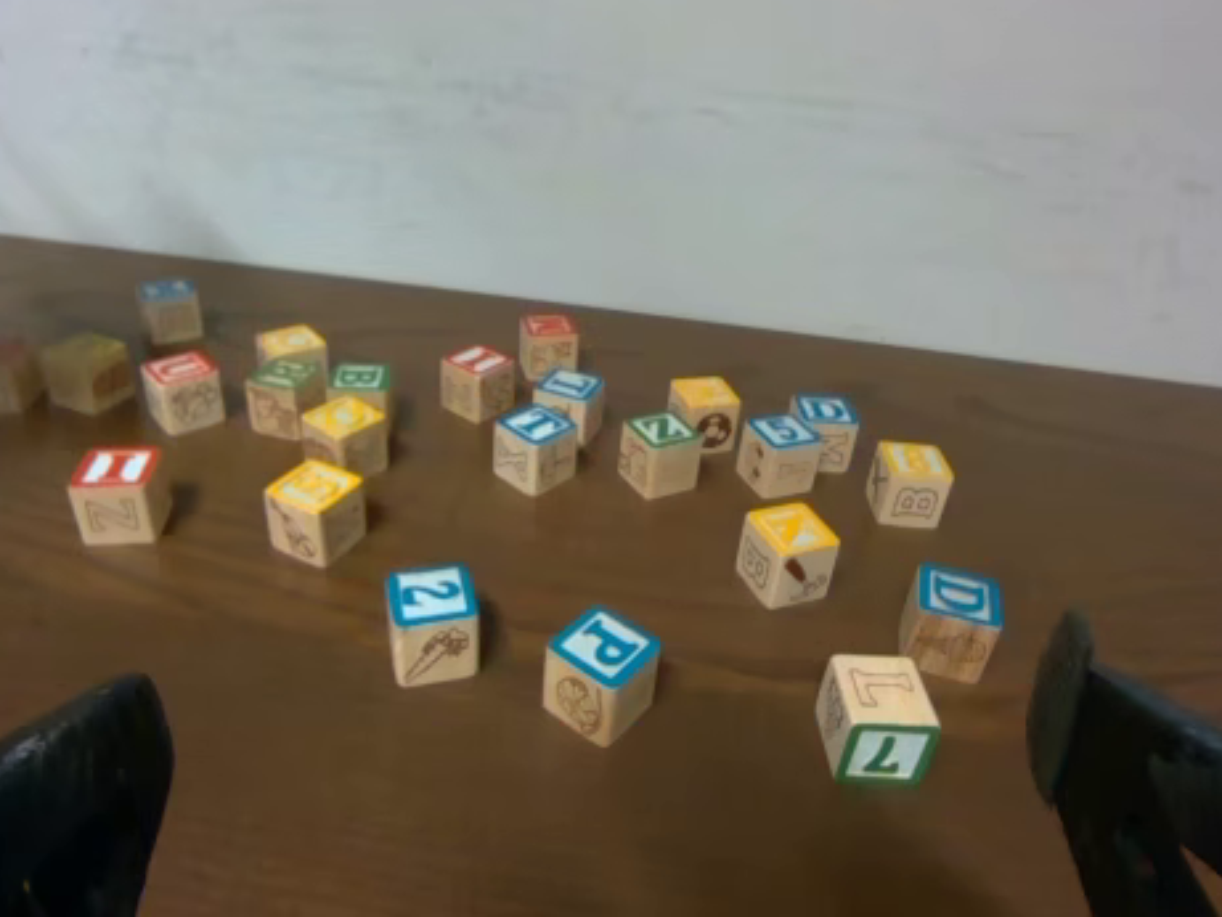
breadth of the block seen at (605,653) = 0.042 m
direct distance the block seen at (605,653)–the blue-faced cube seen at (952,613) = 0.136 m
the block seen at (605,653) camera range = 0.293 m
